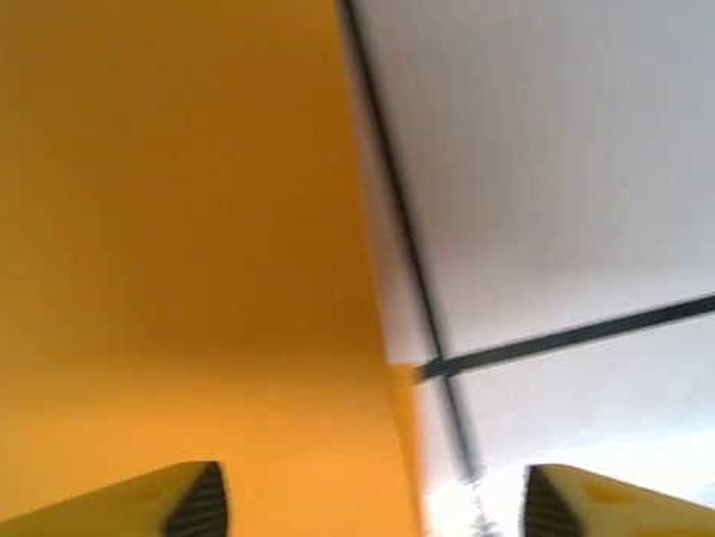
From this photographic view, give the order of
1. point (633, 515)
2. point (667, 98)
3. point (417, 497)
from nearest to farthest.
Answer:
point (633, 515) → point (667, 98) → point (417, 497)

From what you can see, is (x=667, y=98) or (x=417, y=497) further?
(x=417, y=497)

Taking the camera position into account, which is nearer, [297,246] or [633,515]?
[633,515]

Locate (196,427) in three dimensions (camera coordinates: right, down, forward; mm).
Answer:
(-37, 36, 142)

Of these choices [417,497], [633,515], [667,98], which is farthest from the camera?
[417,497]

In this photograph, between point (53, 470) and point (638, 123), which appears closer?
point (638, 123)

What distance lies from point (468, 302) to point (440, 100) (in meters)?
0.04

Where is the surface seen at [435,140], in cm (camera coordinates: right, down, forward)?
(1.6, -2.6, 12.5)

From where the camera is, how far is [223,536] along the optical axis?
95 mm

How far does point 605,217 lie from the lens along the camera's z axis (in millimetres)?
126

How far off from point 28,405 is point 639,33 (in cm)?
15.6

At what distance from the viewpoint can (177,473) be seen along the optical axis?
85 mm

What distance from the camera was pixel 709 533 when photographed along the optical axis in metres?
0.07

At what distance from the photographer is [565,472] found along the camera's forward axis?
3.34 inches

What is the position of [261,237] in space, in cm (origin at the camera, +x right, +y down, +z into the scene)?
(-2.0, -0.7, 13.2)

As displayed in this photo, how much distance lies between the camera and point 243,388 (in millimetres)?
139

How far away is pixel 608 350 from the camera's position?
0.13m

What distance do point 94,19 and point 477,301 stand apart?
0.325ft

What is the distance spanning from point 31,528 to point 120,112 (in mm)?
86

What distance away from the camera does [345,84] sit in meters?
0.12

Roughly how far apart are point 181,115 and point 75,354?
0.06m

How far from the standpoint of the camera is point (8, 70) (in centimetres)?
13.0
